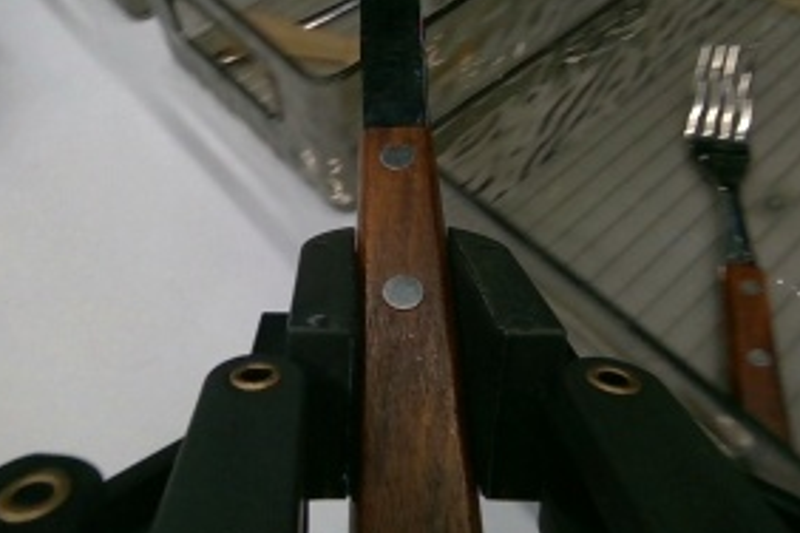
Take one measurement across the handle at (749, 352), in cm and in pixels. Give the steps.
Real size ≈ 1.4 cm
Edges: (730, 356), (775, 349)
Size in the image = √((775 - 730)² + (356 - 349)²) = 46 px
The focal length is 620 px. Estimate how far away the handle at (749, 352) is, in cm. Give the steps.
Distance from the camera = focal length × real size / size in the image = 620 × 1.4 / 46 = 18.9 cm
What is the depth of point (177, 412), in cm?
22.2
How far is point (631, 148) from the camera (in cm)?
26.3
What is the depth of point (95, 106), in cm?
31.4
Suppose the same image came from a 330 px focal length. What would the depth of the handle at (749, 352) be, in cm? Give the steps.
Distance from the camera = focal length × real size / size in the image = 330 × 1.4 / 46 = 10.0 cm
